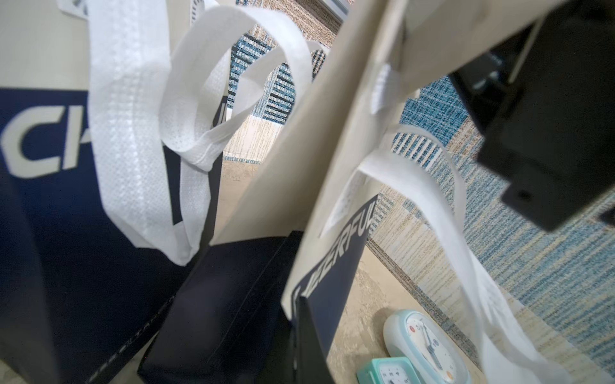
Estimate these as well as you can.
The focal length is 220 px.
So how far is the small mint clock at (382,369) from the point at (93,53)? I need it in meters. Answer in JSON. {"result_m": 0.314}
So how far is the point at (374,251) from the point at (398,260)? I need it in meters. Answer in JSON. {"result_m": 0.060}
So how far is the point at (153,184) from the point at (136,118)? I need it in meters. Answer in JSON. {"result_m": 0.027}
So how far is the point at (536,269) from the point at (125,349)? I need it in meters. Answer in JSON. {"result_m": 0.547}
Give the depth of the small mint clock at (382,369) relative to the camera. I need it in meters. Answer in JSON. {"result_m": 0.228}
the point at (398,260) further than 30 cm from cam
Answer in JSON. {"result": true}
